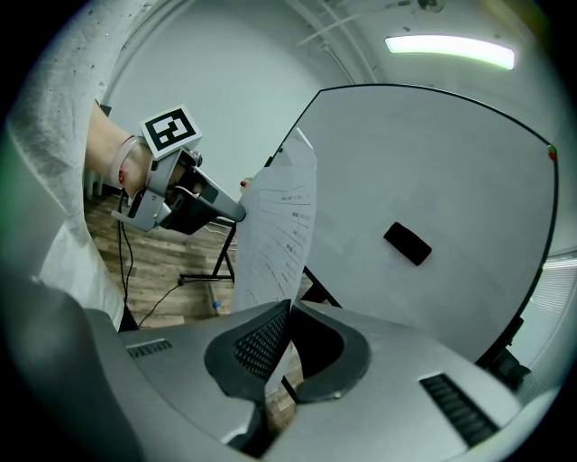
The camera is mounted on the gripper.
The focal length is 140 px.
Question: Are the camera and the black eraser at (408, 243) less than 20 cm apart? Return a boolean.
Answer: False

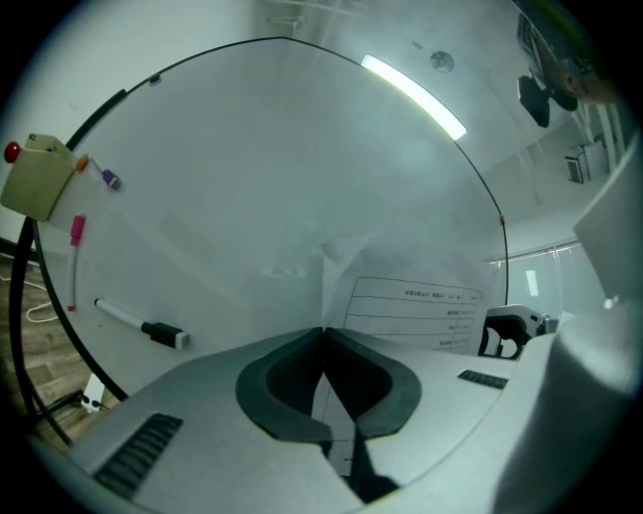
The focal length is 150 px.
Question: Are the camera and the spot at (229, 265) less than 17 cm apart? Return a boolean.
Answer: True

